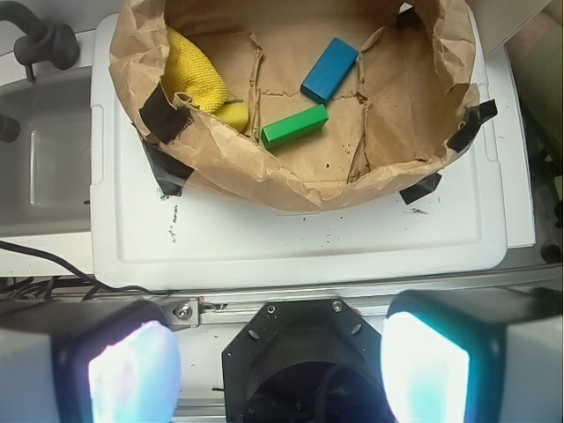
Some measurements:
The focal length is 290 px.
Q1. Which sits closer to the camera, the sink at pixel (x=44, y=167) or the surface at (x=189, y=65), in this frame?
A1. the surface at (x=189, y=65)

Q2. How far do you reckon the surface at (x=248, y=167) is from the surface at (x=482, y=227)?
A2. 0.258 m

Q3. I'm wondering how far the sink at pixel (x=44, y=167) is from the white lid at pixel (x=291, y=239).
A3. 0.283 m

Q4. How much distance separates the camera from the white lid at pixel (x=291, y=239)?
A4. 0.283 m

Q5. Looking at this photo, what's the depth of the surface at (x=183, y=128)?
A5. 0.182 m

